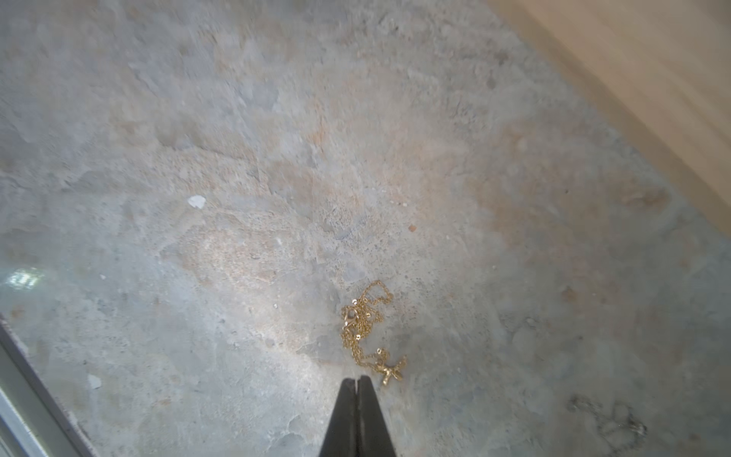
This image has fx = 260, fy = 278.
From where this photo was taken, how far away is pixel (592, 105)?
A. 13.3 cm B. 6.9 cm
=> A
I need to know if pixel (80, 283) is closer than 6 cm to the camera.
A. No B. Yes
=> A
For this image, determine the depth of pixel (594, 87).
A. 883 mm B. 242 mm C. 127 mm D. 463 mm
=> C
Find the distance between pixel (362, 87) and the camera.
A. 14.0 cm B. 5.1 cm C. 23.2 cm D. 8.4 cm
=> A
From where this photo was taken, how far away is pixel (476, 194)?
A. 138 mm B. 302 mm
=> A
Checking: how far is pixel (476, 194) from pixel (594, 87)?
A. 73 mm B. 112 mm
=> A
